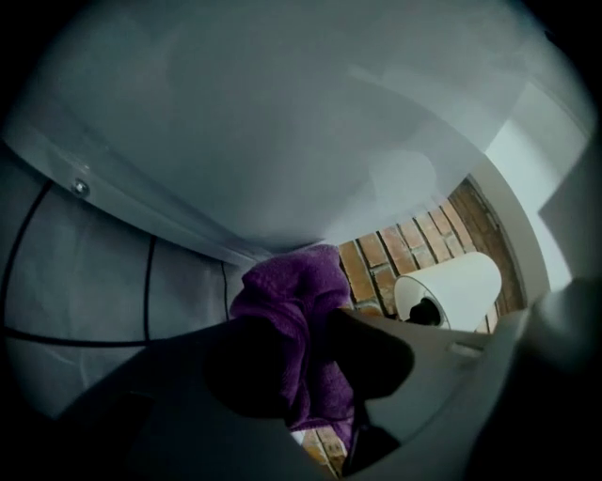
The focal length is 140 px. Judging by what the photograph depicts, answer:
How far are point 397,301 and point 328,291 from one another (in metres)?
0.242

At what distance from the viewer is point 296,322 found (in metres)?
0.078

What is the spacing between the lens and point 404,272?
0.949 ft

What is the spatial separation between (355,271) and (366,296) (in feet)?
0.200

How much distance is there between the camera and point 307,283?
91 millimetres

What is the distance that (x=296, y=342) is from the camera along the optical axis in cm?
7.5

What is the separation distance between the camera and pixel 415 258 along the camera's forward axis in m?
0.295

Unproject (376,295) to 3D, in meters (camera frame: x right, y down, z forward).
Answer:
(0.164, 0.125, 0.286)

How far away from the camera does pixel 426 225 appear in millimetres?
315

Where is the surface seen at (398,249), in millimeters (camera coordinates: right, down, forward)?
(234, 24, 312)

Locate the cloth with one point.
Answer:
(294, 291)

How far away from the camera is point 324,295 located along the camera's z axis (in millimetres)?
90

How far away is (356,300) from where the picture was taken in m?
0.292

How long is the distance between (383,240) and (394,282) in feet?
0.339

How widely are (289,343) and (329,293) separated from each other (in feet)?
0.134
